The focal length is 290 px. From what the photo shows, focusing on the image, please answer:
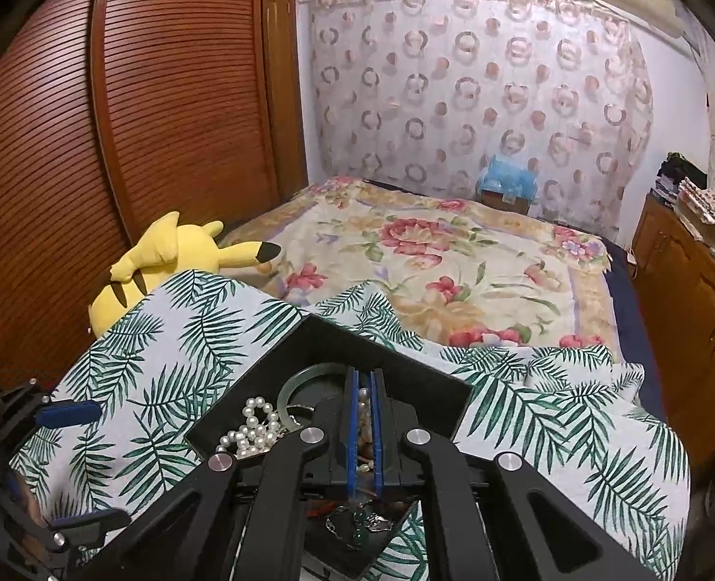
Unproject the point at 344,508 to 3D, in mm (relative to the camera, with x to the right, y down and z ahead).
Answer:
(-9, 137, 148)

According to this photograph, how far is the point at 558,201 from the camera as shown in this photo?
1.483 meters

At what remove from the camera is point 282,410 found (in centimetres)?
18.8

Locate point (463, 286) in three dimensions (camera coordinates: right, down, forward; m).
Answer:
(0.293, -0.013, 0.775)

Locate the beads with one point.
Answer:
(363,414)

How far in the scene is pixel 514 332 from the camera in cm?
61.2

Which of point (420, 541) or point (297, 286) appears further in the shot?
point (297, 286)

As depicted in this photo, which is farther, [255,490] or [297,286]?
[297,286]

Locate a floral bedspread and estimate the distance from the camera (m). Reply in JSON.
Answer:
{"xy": [436, 261], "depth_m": 0.878}

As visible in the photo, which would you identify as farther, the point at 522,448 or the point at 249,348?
the point at 249,348

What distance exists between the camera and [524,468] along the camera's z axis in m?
0.058

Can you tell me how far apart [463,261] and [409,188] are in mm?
1271

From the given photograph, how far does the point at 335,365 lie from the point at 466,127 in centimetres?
186.0

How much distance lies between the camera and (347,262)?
881 mm

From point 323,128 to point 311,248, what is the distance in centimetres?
151.0

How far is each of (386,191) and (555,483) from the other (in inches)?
51.88

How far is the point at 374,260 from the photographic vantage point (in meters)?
0.886

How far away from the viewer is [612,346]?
0.549m

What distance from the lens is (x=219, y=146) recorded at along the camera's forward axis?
3.061ft

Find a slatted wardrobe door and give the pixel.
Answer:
(127, 152)

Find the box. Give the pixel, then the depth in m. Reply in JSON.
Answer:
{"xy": [420, 385], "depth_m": 0.179}
